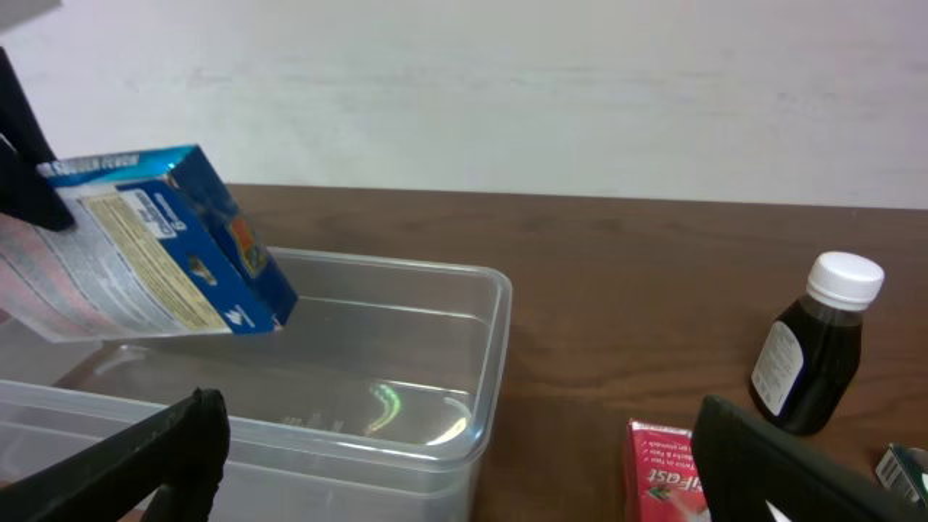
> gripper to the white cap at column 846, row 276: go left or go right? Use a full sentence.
To bring the tool in line with the white cap at column 846, row 276, nudge it right.
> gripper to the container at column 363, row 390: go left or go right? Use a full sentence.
To bring the tool in line with the container at column 363, row 390, nudge it left.
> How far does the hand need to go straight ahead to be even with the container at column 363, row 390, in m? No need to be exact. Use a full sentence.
The fingertips would draw even with the container at column 363, row 390 after a forward move of 0.19 metres.
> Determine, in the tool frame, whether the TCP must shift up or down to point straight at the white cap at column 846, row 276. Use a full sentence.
In the tool frame, the vertical direction toward the white cap at column 846, row 276 is down.
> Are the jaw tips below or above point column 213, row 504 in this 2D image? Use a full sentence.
In the 2D image, the jaw tips are above point column 213, row 504.
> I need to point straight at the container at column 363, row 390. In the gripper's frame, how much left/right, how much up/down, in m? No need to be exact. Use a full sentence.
The sideways and vertical offset from the gripper's axis to the container at column 363, row 390 is 0.07 metres to the left and 0.15 metres down.
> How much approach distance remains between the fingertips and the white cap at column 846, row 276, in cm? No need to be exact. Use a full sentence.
The gripper's remaining advance to be level with the white cap at column 846, row 276 is 15 centimetres.
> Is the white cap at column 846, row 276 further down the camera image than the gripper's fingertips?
No.
